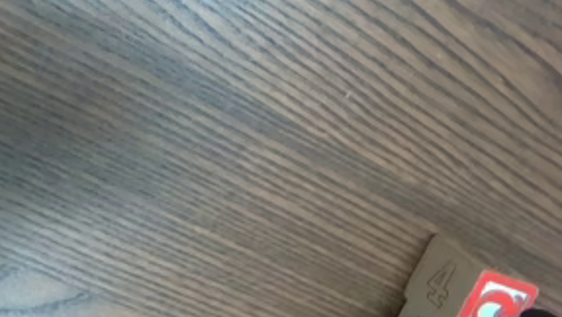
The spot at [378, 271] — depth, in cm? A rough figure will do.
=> I'd say 28 cm.
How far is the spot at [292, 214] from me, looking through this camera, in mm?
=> Looks like 250 mm.
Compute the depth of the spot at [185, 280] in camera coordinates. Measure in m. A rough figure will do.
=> Roughly 0.24 m.
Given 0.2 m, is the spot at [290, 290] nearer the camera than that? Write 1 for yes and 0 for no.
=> 0
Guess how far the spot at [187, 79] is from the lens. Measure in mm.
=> Roughly 215 mm.
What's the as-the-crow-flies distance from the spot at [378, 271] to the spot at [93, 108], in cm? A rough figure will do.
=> Just about 14 cm.
